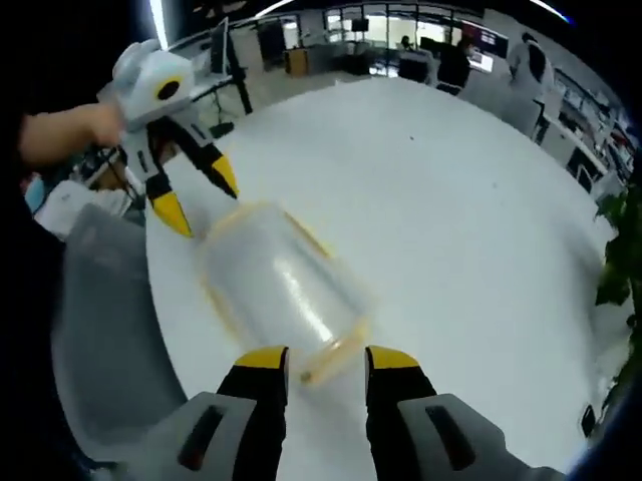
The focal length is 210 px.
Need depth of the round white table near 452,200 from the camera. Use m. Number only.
0.297

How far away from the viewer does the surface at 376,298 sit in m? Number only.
0.231

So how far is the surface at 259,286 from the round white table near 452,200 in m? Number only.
0.319

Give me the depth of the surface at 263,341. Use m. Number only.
0.216

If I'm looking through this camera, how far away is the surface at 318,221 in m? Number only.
0.296

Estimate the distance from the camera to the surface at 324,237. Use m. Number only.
0.281

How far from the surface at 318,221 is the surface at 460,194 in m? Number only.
0.248

